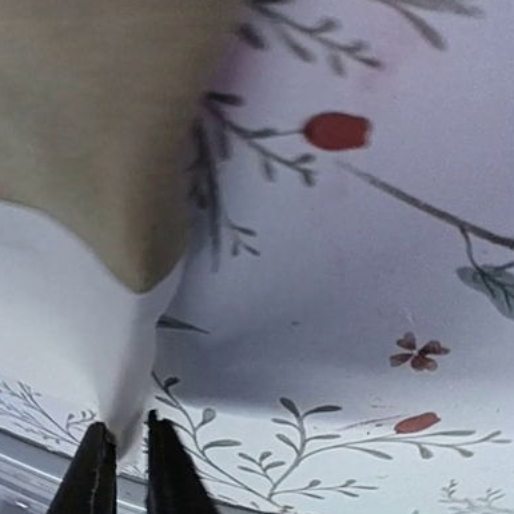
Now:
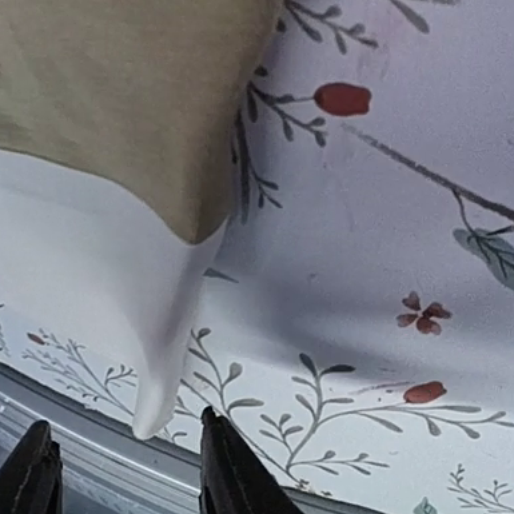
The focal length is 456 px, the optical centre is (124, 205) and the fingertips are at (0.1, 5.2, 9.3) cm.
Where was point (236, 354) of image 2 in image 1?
[210, 400]
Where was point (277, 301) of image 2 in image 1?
[254, 349]
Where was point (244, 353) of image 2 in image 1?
[219, 399]
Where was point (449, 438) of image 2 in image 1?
[441, 459]
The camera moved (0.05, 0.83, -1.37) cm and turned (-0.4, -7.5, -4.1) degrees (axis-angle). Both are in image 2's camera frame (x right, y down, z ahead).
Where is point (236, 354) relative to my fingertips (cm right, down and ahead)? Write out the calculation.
Match in image 1: (210, 400)
Lens distortion: too large to triangulate
Depth ~ 10.6 cm
Right of the camera ~ 2.8 cm
Down from the camera ~ 3.7 cm
Offset = (right, down, depth) - fingertips = (2.8, 3.7, 10.6) - (0.1, 5.2, 9.3) = (2.7, -1.5, 1.3) cm
Is that point where the fingertips would close? no
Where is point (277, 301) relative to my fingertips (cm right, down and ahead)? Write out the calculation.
Match in image 1: (254, 349)
Lens distortion: noticeable, but triangulation still works here
Corrected for the turn = (254, 349) rotated by (0.4, 7.5, 4.1) degrees = (310, 364)
Parallax in y = 364 - 301 = 63 px
Pixels from centre = 364 - 205 = 159 px
Depth = (focal length * move down - pixels from centre * move ahead) / parallax = (456 * 0.83 - 159 * (-1.37)) / 63 = (378.48 - (-217.83)) / 63 = 596.31 / 63 = 9.5 cm
Right of the camera ~ 3.3 cm
Down from the camera ~ 2.1 cm
Offset = (right, down, depth) - fingertips = (3.3, 2.1, 9.5) - (0.1, 5.2, 9.3) = (3.2, -3.1, 0.2) cm
Is that point where the fingertips would close? no
